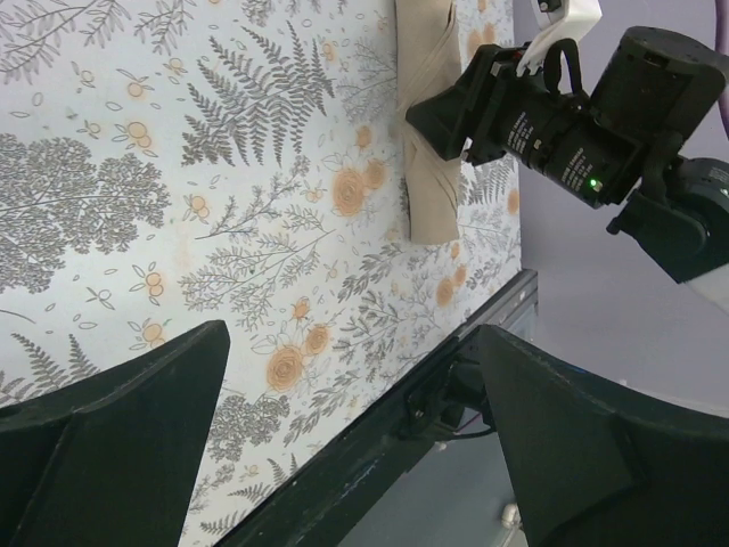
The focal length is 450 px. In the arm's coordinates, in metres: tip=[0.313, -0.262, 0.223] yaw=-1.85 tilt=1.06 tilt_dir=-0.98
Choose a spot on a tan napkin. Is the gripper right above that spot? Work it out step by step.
Tan napkin: pixel (428, 56)
Where the gripper would land: (115, 273)
Gap right in the picture: about 0.275 m
Gap up in the picture: about 0.184 m
Picture right, in the arm's axes = (cos(yaw), sin(yaw)) = (cos(-1.85), sin(-1.85)) = (-0.276, -0.961)
Picture up, in the arm's axes = (-sin(yaw), cos(yaw)) = (0.961, -0.276)
Move = gap right * picture right + gap up * picture up = 0.275 * (-0.276, -0.961) + 0.184 * (0.961, -0.276) = (0.101, -0.315) m
Target = tip + move = (0.313, -0.262) + (0.101, -0.315) = (0.414, -0.577) m
Length of the move = sqrt(0.101^2 + (-0.315)^2) = 0.331 m
Lined up (within 0.02 m)? 0.331 >= 0.02, so no
